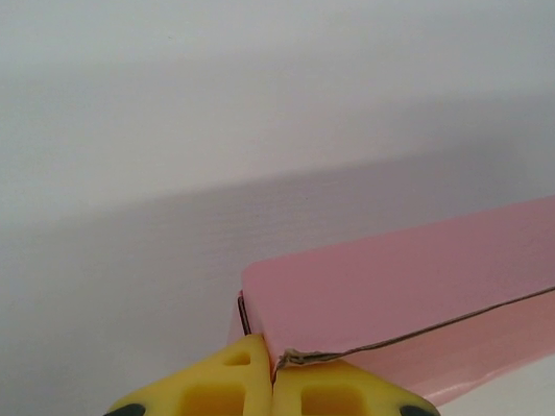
* **depth reading for the surface at <424, 57>:** 294 mm
* **depth of the box @ <433, 279>:** 104 mm
* **farther of the surface at <532, 251> and the surface at <317, 307>:** the surface at <532, 251>
* **the surface at <314, 156> depth (from camera):** 242 mm
* **3D distance between the surface at <314, 156> and the box @ <433, 279>:** 148 mm
* **closer to camera (the surface at <549, 115> vs the surface at <144, 244>):** the surface at <144, 244>
